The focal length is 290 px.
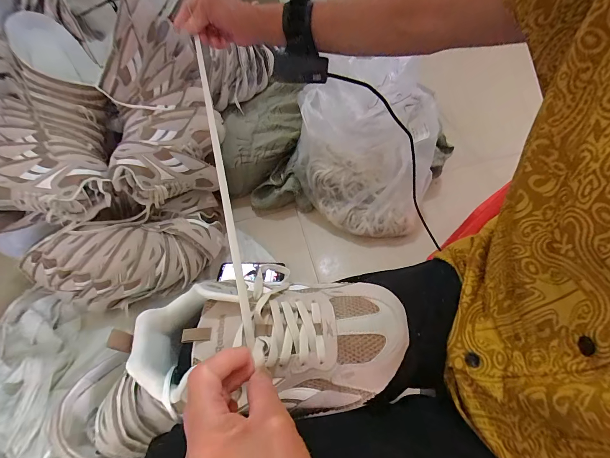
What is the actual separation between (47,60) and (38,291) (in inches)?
22.75

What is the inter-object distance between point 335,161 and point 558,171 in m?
0.589

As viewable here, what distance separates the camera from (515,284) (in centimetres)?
24.8

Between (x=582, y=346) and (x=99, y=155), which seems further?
(x=99, y=155)

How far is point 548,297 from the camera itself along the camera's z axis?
22.4 centimetres

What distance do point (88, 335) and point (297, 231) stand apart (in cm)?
56.5

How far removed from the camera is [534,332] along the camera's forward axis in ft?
0.772

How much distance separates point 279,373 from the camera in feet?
0.816

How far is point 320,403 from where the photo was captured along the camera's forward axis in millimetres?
269

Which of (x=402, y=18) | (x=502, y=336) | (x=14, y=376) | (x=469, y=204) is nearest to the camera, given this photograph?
(x=502, y=336)

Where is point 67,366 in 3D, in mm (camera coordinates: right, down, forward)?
(-515, 297, 639)

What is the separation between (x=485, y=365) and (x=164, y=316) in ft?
1.000

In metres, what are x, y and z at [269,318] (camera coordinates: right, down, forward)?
(-0.033, 0.082, 0.269)

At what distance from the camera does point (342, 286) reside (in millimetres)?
315

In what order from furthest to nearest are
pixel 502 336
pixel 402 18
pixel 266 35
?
pixel 266 35 → pixel 402 18 → pixel 502 336

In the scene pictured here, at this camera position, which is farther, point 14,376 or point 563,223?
point 14,376

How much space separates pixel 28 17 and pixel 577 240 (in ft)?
3.590

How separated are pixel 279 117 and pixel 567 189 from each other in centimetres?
78.4

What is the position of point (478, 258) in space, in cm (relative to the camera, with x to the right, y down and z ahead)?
(18.6, 3.1, 31.5)

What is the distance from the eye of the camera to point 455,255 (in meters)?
0.347

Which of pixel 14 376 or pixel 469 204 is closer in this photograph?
pixel 14 376

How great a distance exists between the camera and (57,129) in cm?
62.6

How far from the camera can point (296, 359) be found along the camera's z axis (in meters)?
0.250
